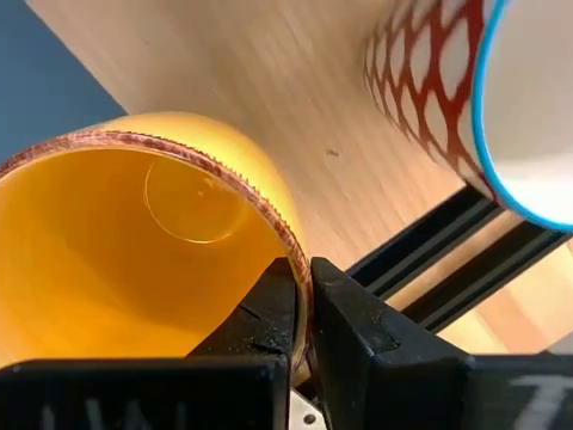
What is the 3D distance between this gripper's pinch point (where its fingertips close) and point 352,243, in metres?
0.134

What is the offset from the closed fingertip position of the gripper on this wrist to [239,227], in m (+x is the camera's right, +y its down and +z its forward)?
(-0.028, -0.013, 0.069)

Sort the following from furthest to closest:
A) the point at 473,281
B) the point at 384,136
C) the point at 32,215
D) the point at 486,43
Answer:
the point at 473,281 → the point at 384,136 → the point at 32,215 → the point at 486,43

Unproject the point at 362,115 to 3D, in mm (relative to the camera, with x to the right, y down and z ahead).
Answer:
(40, -53, 207)

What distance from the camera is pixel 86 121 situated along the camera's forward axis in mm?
228

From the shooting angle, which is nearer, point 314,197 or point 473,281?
point 314,197

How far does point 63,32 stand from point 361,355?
19.1 cm

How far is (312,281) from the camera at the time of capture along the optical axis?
0.306 ft

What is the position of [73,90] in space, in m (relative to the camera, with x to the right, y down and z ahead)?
(-0.125, -0.073, 0.221)

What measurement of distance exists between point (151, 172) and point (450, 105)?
12.5 centimetres

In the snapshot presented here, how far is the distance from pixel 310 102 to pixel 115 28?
9.9cm

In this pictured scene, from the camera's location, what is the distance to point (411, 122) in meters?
0.127

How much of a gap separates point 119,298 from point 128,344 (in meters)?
0.020

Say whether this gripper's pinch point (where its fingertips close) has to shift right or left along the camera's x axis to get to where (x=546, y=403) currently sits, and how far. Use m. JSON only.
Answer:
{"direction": "right", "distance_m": 0.017}

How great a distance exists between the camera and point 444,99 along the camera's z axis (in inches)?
3.96

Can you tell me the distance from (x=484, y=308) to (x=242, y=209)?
24.9 centimetres

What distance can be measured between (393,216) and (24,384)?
223 millimetres

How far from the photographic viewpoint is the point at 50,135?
228 millimetres

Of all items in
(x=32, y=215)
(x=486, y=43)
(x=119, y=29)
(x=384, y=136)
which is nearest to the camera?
(x=486, y=43)

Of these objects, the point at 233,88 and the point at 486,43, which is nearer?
the point at 486,43

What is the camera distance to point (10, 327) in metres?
0.103

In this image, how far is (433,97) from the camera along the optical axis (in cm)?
10.5

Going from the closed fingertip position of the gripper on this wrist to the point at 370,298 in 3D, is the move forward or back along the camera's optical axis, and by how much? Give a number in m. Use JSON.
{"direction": "back", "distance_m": 0.029}

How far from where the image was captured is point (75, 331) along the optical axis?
12.0 cm

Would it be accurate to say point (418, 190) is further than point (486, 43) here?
Yes

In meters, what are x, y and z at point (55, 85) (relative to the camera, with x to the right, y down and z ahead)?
(-0.134, -0.075, 0.219)

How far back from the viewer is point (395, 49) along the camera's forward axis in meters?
0.129
